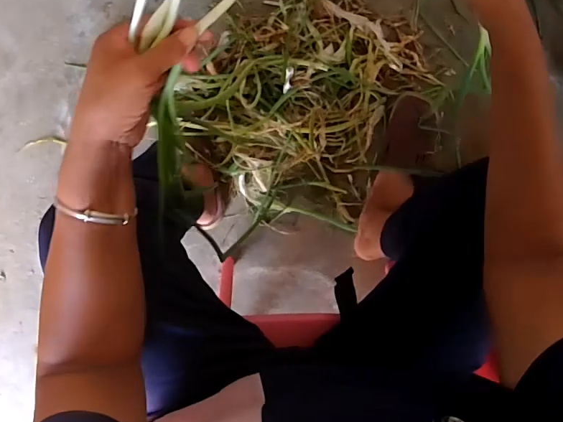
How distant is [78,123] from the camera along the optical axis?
0.278 meters

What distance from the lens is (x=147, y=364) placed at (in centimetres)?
41.5

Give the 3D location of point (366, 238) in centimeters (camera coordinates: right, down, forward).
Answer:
(14.8, 4.8, 75.6)

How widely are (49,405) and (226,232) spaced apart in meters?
0.579

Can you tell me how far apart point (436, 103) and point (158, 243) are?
1.871ft

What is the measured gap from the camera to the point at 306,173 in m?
0.823

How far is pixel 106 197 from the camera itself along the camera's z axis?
0.300 m

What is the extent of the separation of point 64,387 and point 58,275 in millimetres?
94

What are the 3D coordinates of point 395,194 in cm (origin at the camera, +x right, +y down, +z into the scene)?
(20.3, -2.5, 76.4)

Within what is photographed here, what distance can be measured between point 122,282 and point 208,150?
0.478 meters

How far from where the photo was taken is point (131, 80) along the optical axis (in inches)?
10.83

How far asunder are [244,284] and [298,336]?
278mm

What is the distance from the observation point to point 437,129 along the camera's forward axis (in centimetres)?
74.8

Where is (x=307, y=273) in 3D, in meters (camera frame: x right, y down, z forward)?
(0.056, 0.125, 0.889)

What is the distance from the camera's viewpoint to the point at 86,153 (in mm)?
281

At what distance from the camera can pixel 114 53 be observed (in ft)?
0.899

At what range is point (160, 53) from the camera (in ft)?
0.933
